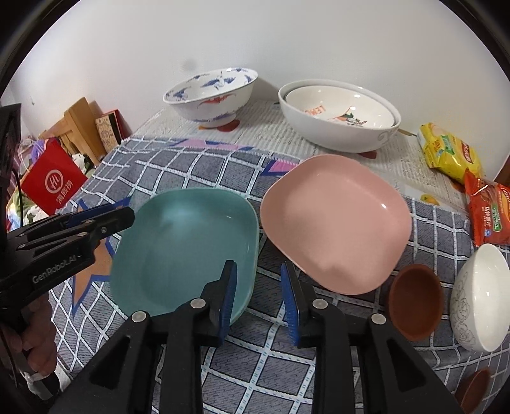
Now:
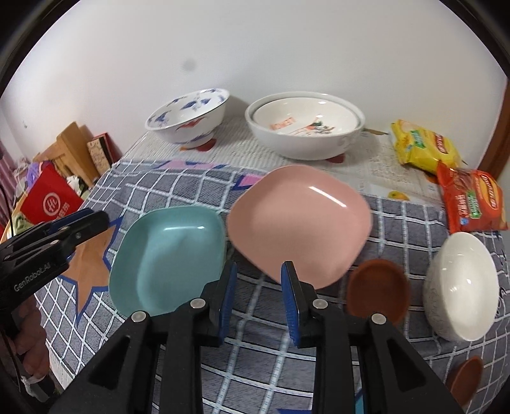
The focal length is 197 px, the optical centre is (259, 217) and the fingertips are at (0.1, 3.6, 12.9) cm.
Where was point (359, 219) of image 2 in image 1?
[399, 220]
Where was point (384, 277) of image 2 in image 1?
[421, 284]
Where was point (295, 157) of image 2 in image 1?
[328, 146]
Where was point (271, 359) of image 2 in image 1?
[302, 368]
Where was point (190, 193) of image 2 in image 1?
[212, 175]
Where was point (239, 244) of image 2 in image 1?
[272, 237]
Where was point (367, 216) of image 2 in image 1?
[407, 218]
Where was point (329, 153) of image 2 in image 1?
[366, 147]
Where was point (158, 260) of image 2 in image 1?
[169, 248]
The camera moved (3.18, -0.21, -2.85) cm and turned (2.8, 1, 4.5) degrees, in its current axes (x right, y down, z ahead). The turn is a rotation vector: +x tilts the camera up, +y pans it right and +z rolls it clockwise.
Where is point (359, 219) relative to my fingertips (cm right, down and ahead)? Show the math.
In image 1: (399, 220)
Lens distortion: too large to triangulate
Depth by eye: about 19.8 cm
Right of the camera: about 11.2 cm
Down from the camera: about 0.2 cm
From the fingertips = (right, down, depth) - fingertips = (11.2, 0.2, 19.8) - (0.1, 3.6, 12.9) = (11.1, -3.4, 6.9) cm
Would the fingertips close on that exact spot? no
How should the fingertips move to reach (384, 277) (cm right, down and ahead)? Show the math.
In image 1: (421, 284)
Lens distortion: too large to triangulate
Depth by eye: about 15.8 cm
Right of the camera: about 12.3 cm
Down from the camera: about 6.0 cm
From the fingertips = (right, down, depth) - fingertips = (12.3, 6.0, 15.8) - (0.1, 3.6, 12.9) = (12.2, 2.4, 2.9) cm
Would the fingertips close on that exact spot? no
